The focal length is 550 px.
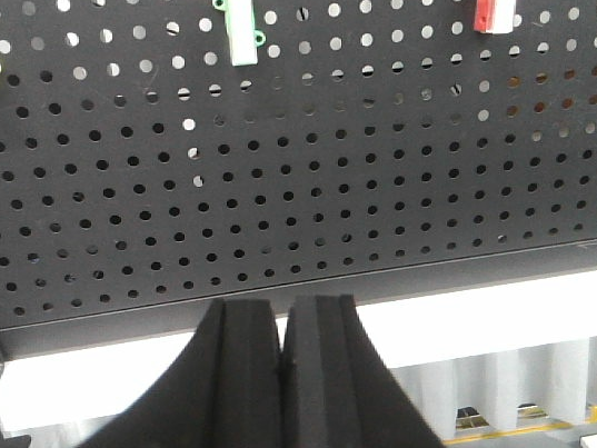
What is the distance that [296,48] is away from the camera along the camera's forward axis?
0.899 ft

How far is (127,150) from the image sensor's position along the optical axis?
11.02 inches

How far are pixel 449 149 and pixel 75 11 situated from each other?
20.8cm

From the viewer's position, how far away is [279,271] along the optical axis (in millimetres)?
326

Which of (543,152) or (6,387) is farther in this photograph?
(543,152)

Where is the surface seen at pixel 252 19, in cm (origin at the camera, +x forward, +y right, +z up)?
(25.2, -2.1, 9.6)

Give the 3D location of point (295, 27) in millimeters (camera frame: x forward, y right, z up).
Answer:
(270, -2, 99)

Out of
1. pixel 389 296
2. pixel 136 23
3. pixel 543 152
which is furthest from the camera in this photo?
pixel 389 296

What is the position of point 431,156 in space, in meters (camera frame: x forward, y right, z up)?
(0.310, 0.075, 0.038)

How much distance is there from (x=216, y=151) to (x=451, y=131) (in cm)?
13.0

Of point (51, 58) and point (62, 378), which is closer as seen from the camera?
point (51, 58)

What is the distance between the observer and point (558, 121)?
1.028 ft

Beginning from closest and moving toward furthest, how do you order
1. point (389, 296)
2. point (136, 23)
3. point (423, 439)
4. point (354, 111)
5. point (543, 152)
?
point (423, 439) < point (136, 23) < point (354, 111) < point (543, 152) < point (389, 296)

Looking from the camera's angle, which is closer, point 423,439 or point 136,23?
point 423,439

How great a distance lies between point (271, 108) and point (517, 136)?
141 mm

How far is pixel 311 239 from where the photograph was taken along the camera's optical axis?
0.320 meters

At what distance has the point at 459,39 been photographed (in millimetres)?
285

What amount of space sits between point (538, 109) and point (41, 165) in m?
0.269

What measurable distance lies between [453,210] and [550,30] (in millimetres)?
109

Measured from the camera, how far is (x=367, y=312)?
33.9 centimetres

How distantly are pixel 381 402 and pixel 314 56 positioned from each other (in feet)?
0.740

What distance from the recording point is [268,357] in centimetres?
9.1

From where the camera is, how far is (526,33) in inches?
11.40
